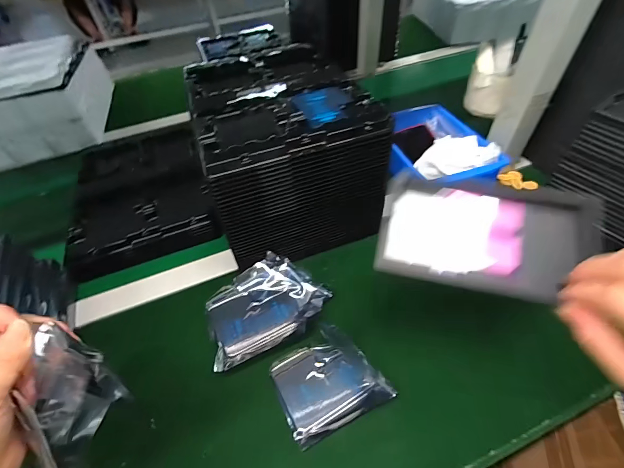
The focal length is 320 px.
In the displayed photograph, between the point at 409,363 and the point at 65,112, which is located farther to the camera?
the point at 65,112

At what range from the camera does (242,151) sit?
311 millimetres

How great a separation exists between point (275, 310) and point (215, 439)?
0.470ft

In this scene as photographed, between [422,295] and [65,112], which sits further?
[65,112]

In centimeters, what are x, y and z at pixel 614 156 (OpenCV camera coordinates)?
(34.6, -8.9, 36.2)

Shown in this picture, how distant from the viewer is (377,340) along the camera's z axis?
16.17 inches

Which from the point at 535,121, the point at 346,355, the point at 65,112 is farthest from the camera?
the point at 65,112

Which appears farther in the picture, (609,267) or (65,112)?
(65,112)

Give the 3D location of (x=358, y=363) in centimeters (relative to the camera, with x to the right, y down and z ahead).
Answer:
(5.0, 13.9, 34.1)

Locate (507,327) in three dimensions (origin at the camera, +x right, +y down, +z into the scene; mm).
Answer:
(222, 106, 360)

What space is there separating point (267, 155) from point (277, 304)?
17.4 centimetres

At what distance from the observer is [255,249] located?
0.40 meters

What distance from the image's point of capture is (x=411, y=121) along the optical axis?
0.60m

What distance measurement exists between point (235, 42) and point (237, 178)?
27.10 inches

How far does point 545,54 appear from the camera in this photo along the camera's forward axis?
0.39m

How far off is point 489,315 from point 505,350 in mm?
40

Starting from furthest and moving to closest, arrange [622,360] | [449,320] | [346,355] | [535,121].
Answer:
[535,121] > [449,320] > [346,355] > [622,360]

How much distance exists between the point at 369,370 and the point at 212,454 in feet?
0.59

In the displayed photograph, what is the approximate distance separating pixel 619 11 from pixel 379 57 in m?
0.50

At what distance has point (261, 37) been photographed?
0.85 m

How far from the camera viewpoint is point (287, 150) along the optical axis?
1.082 feet

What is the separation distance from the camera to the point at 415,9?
43.54 inches

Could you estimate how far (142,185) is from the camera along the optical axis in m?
0.52
